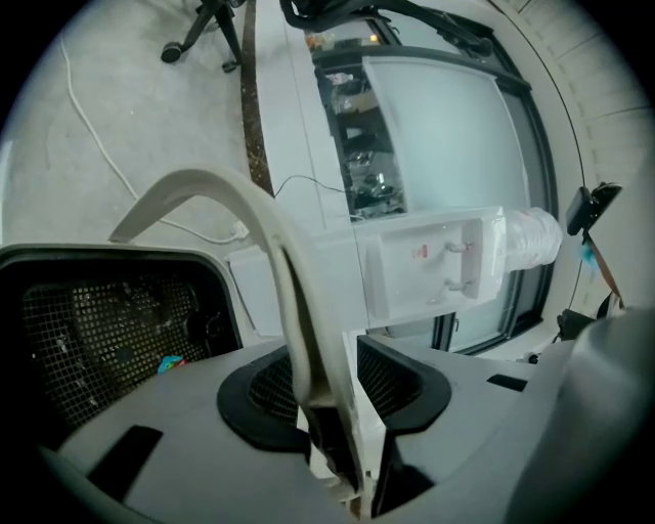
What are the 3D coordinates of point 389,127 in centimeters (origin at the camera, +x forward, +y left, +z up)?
(74.8, -38.6, 84.5)

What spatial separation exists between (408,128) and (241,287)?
4.097 feet

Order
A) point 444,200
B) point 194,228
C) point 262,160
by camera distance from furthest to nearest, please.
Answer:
point 444,200 → point 262,160 → point 194,228

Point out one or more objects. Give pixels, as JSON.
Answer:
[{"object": "small blue-and-red scrap", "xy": [171, 363]}, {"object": "pale hoop handle", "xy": [220, 188]}, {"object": "white water dispenser", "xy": [431, 267]}]

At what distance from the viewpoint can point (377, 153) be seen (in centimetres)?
82.3

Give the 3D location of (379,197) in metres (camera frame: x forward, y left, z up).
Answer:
(0.890, -0.319, 0.405)

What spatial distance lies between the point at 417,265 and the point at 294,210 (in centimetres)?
48.7

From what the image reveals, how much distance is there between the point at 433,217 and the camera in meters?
0.32

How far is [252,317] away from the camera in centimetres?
46.8

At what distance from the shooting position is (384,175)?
85.6 cm

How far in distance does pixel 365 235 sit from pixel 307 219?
32.2 cm

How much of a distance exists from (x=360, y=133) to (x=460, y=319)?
157.2 centimetres

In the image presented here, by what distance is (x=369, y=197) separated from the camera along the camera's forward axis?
90.0 centimetres

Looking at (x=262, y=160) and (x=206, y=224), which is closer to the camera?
(x=206, y=224)

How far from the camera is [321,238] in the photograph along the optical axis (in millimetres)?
378

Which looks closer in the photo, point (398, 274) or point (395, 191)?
point (398, 274)

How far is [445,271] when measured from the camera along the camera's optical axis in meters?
0.36

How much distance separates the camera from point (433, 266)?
0.36 meters
